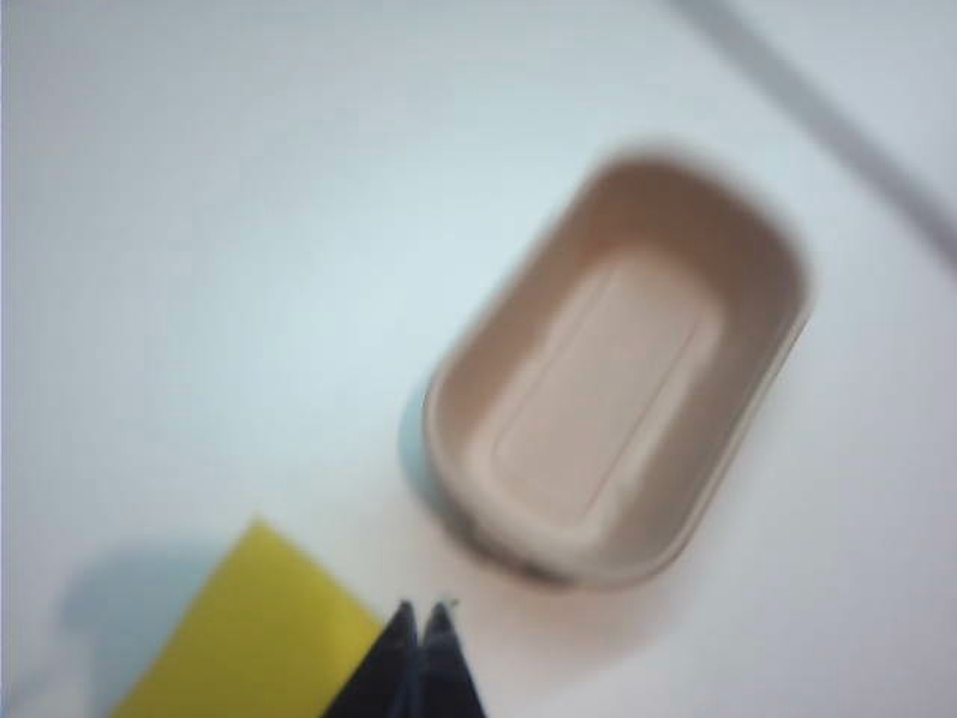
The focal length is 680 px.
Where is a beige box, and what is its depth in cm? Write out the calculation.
Pixel: (622, 367)
Edges: (505, 564), (709, 179)
Size in the image = √((709 − 505)² + (564 − 179)²) = 436 px
Physical size ≈ 19.8 cm
Depth = focal length × physical size ÷ size in the image = 680 × 19.8 ÷ 436 = 30.9 cm
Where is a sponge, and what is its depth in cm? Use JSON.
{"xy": [248, 642], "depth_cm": 23.7}
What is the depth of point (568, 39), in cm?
39.6
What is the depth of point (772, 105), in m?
0.405
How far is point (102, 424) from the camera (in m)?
0.285
